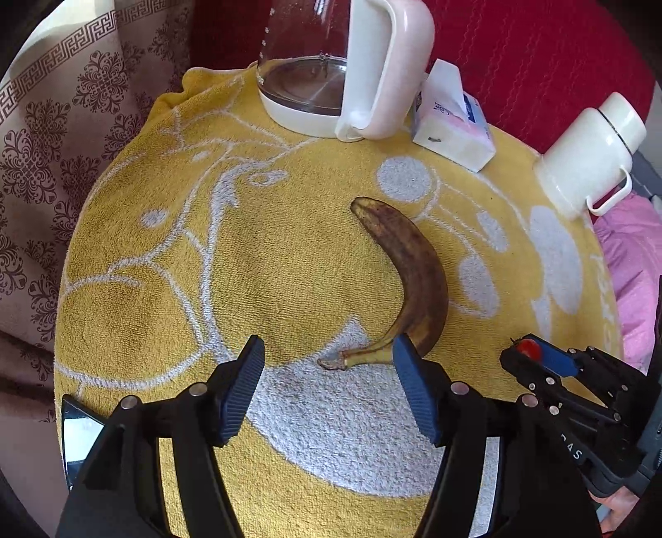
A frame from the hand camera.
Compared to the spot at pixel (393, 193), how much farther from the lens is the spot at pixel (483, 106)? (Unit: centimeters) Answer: 32.5 cm
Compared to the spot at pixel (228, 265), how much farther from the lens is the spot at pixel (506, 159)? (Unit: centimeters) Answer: 12.7 cm
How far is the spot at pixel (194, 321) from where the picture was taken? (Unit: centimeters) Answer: 14.0 cm
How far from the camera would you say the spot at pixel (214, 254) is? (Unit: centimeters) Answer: 15.5 cm
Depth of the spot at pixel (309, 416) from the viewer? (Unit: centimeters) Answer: 13.6 cm
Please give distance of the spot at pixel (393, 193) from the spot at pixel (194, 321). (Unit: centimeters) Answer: 18.2 cm
